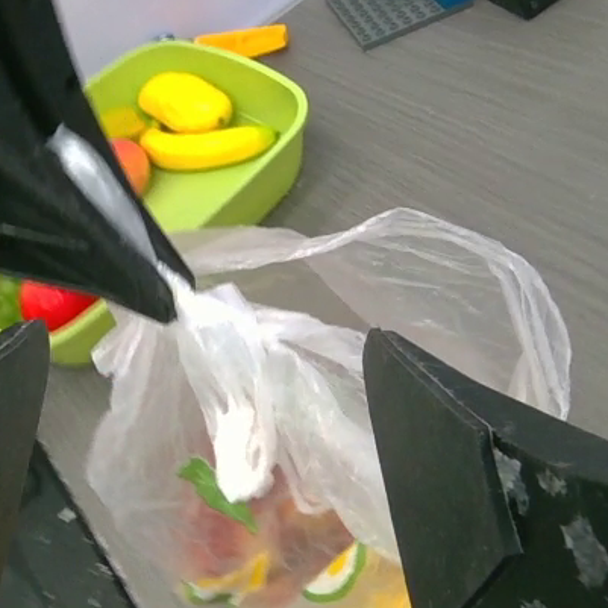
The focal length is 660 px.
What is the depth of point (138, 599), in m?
0.445
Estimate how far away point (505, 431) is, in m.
0.086
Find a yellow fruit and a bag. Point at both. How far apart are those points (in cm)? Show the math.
Yellow fruit: at (179, 99), depth ≈ 69.8 cm
Bag: at (234, 461), depth ≈ 23.2 cm
Offset in the image plane ≈ 25.1 cm
Depth offset = 69.8 − 23.2 = 46.6 cm
Distance = √(offset in the image plane² + depth offset²) = √(25.1² + 46.6²) = 52.9 cm
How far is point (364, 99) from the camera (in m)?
0.681
